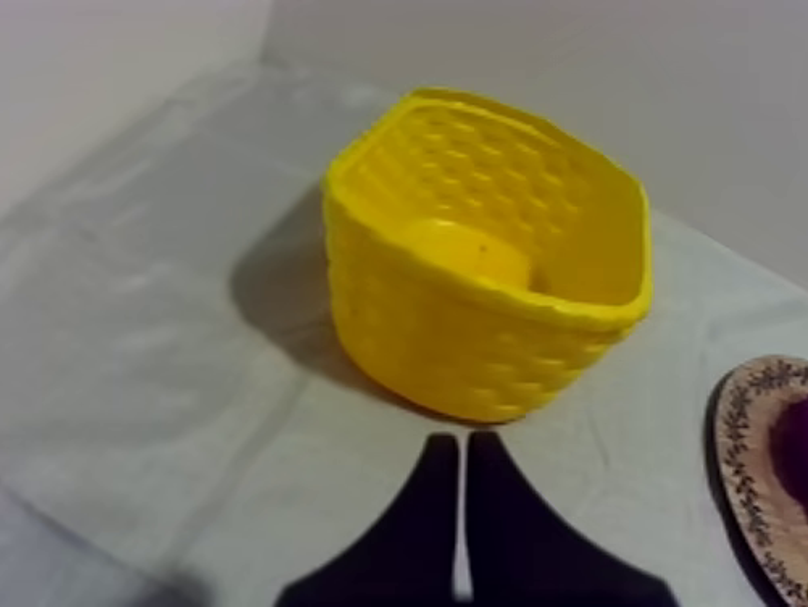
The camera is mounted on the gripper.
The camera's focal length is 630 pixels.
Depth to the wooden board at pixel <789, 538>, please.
366 mm
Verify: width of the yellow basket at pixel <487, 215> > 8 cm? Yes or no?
yes
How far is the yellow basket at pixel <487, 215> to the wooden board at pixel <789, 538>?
359 mm
